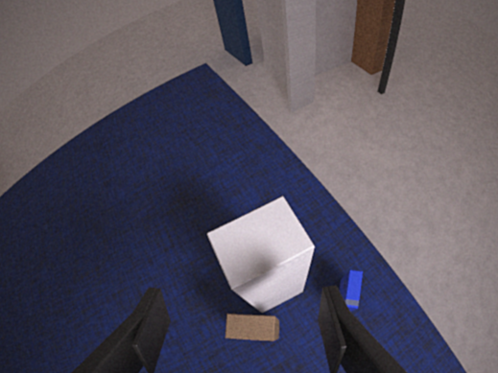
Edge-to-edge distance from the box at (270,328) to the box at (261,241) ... 1.1 centimetres
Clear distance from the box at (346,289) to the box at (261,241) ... 4.8 centimetres
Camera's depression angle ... 57°
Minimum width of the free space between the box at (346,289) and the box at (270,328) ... 7.4 centimetres
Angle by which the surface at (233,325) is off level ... 0°
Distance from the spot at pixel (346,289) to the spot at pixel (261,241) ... 15.8 centimetres
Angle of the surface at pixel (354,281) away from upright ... 89°
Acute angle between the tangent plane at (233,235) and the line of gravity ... 90°
